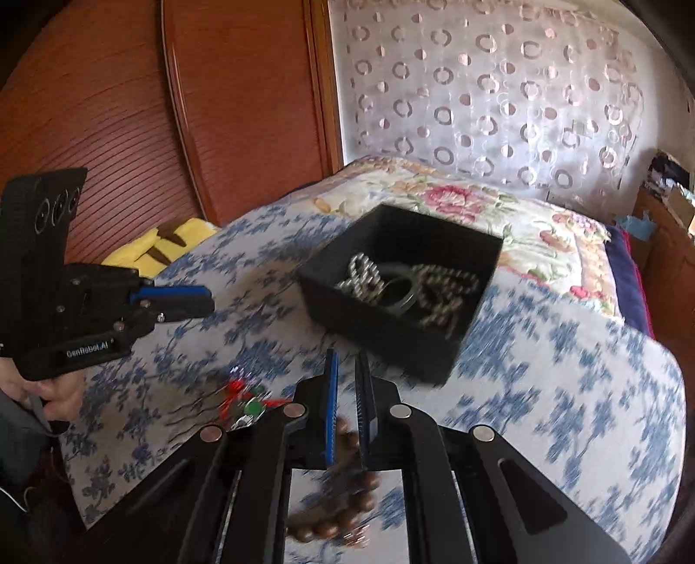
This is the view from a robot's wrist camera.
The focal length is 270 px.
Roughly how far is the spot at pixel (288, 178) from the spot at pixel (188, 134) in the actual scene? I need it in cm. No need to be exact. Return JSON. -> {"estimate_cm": 54}
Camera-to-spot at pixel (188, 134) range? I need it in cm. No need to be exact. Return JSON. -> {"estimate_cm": 64}
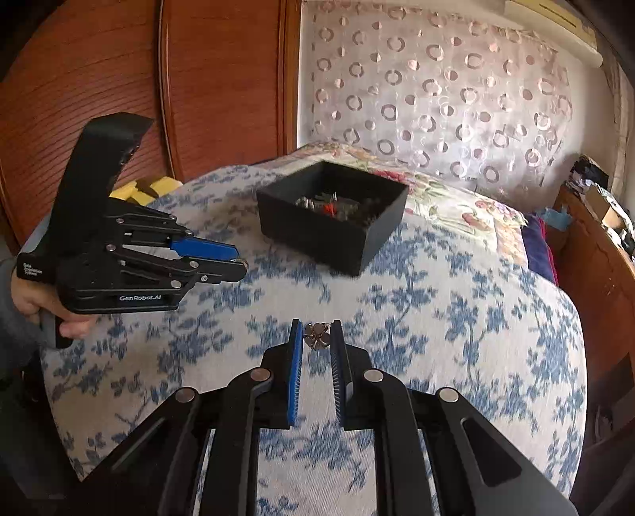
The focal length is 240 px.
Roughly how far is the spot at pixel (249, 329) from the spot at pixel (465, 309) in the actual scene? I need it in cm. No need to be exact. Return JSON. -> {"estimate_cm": 20}
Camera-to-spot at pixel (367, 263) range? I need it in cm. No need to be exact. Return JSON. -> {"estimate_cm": 24}
